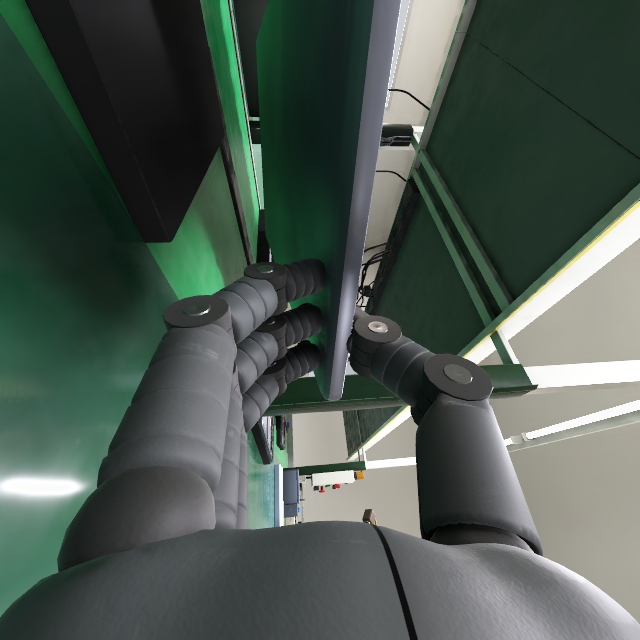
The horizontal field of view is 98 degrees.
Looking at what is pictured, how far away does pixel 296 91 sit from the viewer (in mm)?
134

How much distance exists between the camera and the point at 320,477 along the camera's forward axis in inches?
61.51

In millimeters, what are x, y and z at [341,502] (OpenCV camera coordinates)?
(242, 2052, 3094)

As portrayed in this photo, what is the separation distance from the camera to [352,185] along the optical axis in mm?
84

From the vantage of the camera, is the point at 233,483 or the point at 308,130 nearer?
the point at 233,483

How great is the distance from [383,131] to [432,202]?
0.29 metres

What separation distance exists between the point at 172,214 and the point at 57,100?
8.6 centimetres

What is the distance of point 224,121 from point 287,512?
1525mm

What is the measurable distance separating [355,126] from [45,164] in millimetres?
147

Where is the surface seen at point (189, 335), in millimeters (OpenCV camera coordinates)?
(-31, 4, 66)

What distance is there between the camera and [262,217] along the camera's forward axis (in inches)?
38.21

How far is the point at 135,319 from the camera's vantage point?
0.637ft

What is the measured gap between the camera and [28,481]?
0.371 feet

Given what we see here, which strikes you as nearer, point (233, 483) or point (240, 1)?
point (233, 483)

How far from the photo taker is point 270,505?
0.95 meters

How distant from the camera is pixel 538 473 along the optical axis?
84.02 inches

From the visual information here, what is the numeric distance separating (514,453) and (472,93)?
275.9 centimetres

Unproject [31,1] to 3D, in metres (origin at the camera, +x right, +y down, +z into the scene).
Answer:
(-0.127, -0.141, 0.122)

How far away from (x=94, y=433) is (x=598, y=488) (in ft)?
8.56

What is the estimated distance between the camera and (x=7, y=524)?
10.5cm

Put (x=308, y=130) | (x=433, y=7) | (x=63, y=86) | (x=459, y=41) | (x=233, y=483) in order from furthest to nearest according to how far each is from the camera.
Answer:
(x=433, y=7)
(x=459, y=41)
(x=63, y=86)
(x=308, y=130)
(x=233, y=483)

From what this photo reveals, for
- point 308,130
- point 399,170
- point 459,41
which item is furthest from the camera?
point 399,170
